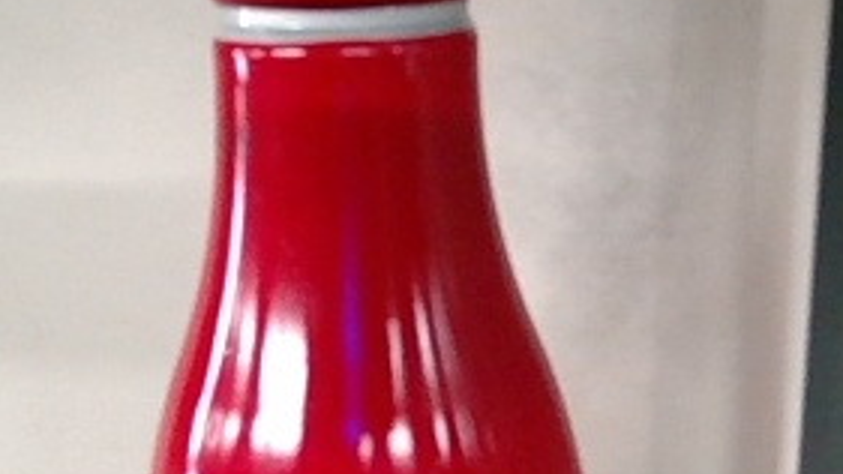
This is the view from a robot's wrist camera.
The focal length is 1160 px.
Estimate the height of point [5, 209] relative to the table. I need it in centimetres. About 0 cm
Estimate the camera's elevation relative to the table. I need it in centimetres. About 21 cm
